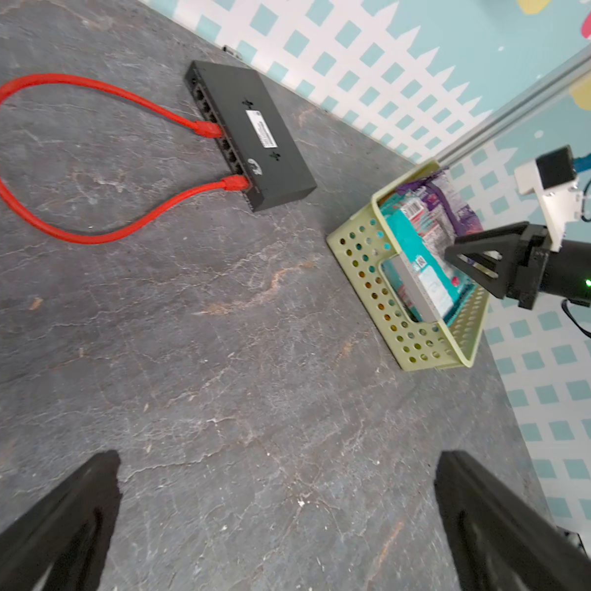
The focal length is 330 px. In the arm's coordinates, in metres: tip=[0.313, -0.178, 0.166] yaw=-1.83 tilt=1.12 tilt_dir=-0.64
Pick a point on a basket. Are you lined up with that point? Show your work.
Basket: pixel (425, 345)
Spot straight below the gripper: (122, 482)
Error right in the picture ≈ 0.299 m
Error up in the picture ≈ 0.132 m
Picture right, in the arm's axes = (cos(yaw), sin(yaw)) = (cos(-1.83), sin(-1.83)) = (-0.256, -0.967)
Picture up, in the arm's axes = (-sin(yaw), cos(yaw)) = (0.967, -0.256)
Move = error right × picture right + error up × picture up = 0.299 × (-0.256, -0.967) + 0.132 × (0.967, -0.256) = (0.051, -0.323) m
New position = tip + move = (0.313, -0.178) + (0.051, -0.323) = (0.364, -0.501) m
Distance to move = √(0.051² + (-0.323)²) = 0.327 m
Lined up (within 0.02 m)? 0.327 ≥ 0.02, so no
